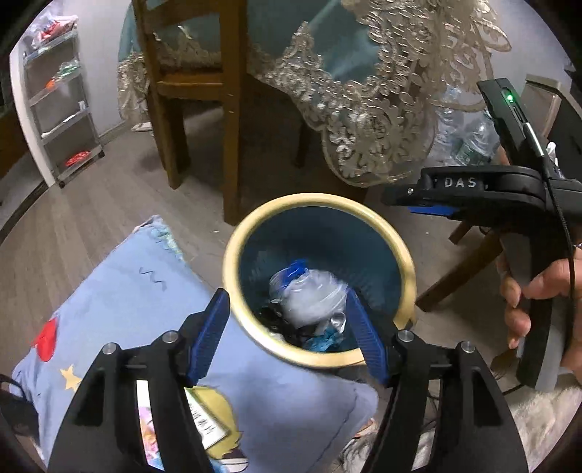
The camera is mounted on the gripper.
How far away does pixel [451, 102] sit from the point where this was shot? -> 20.2 centimeters
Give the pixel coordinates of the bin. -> [407, 262]
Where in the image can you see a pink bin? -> Not in the image
